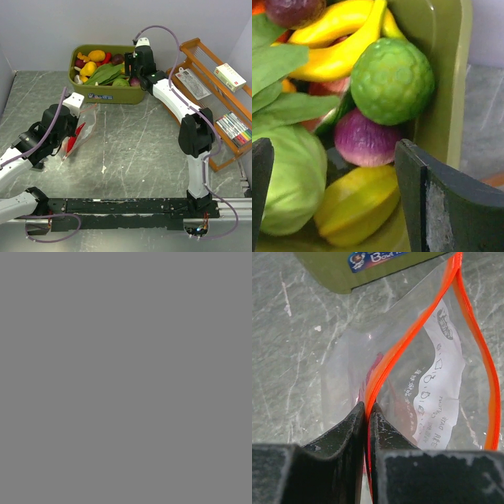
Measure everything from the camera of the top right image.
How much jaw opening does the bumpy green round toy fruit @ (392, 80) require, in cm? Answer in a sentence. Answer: A gripper closing on the bumpy green round toy fruit @ (392, 80) needs an opening of about 6.9 cm.
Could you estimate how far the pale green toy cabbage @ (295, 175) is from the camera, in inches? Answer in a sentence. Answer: The z-distance from the camera to the pale green toy cabbage @ (295, 175) is 9.4 in.
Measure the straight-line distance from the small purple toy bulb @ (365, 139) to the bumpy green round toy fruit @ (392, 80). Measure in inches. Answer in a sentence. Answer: The direct distance between the small purple toy bulb @ (365, 139) and the bumpy green round toy fruit @ (392, 80) works out to 2.6 in.
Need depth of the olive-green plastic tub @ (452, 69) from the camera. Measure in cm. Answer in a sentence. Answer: The olive-green plastic tub @ (452, 69) lies at roughly 21.1 cm from the camera.
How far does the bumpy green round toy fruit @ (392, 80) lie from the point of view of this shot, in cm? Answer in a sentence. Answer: The depth of the bumpy green round toy fruit @ (392, 80) is 23.0 cm.
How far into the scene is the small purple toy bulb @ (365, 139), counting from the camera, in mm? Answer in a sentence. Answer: The small purple toy bulb @ (365, 139) appears at a camera distance of 270 mm.
